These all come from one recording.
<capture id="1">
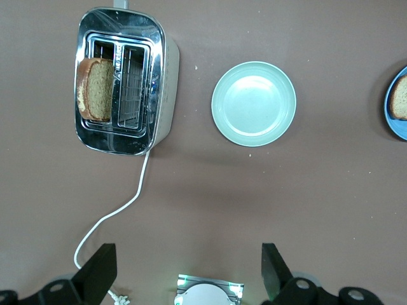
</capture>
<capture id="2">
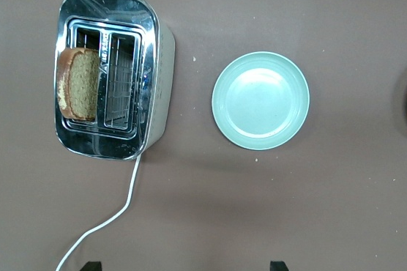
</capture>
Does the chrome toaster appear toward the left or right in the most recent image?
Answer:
left
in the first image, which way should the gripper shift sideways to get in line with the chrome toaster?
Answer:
left
